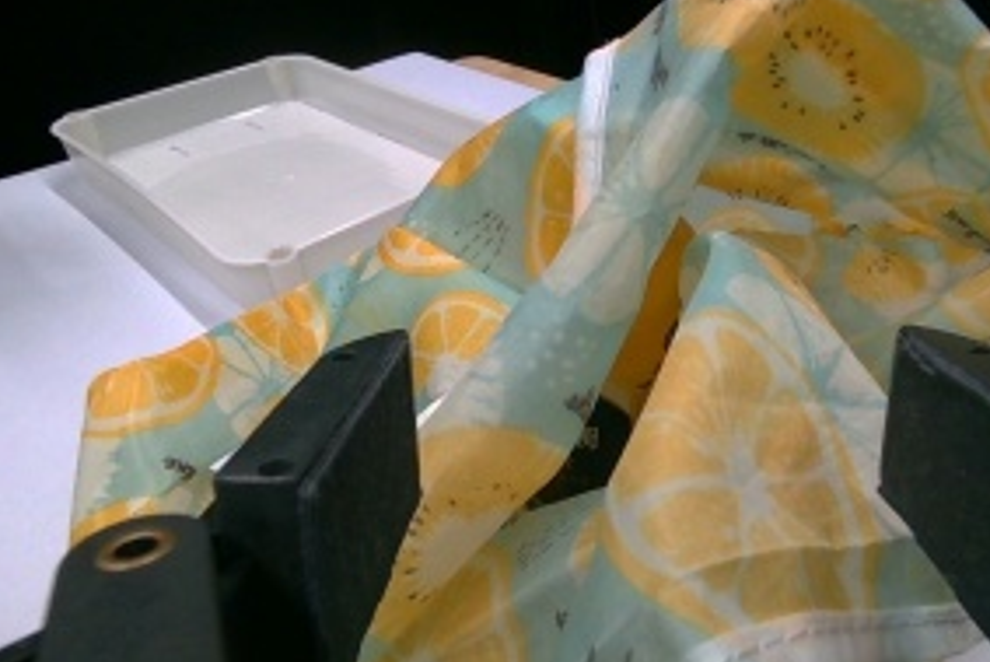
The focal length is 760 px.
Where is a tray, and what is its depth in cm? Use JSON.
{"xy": [271, 159], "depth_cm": 57.4}
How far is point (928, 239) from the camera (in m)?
0.18
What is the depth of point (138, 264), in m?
0.46
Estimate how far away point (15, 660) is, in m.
0.06
